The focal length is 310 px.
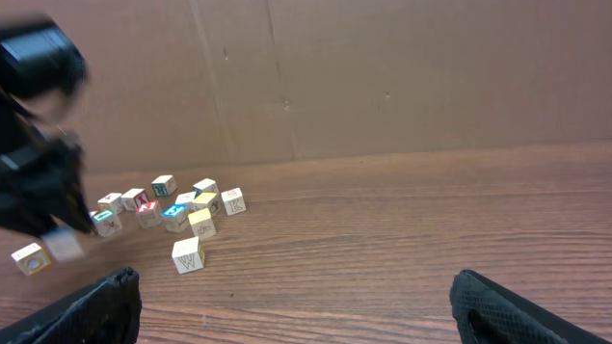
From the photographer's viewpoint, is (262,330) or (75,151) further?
(75,151)

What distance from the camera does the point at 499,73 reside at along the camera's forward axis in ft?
1.713

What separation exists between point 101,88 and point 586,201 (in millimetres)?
885

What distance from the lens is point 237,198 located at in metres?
0.490

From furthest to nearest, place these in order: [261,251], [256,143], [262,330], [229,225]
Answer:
[256,143], [229,225], [261,251], [262,330]

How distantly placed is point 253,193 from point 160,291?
9.07 inches

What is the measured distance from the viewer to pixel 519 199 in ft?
1.380

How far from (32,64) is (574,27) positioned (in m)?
0.696

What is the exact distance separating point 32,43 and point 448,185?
0.524m

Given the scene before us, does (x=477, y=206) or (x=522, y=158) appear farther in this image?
(x=522, y=158)

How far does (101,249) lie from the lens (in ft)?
1.524

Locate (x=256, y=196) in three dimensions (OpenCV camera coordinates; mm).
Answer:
(-86, 42, 546)

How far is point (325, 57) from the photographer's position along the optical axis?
1.844 ft

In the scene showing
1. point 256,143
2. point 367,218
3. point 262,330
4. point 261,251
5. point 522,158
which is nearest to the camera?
point 262,330

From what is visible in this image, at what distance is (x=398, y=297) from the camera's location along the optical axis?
1.013 feet

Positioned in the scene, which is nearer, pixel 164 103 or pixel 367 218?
pixel 367 218

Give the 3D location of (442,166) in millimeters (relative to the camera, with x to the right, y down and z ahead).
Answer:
(235, -10, 539)

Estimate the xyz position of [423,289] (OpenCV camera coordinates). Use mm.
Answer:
(117, 117, 313)

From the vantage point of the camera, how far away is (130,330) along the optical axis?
89 millimetres

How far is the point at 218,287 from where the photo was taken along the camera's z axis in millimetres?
358

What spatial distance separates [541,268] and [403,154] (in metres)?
0.326

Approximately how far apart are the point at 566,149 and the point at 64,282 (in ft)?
2.586

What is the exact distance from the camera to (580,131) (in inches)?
21.15
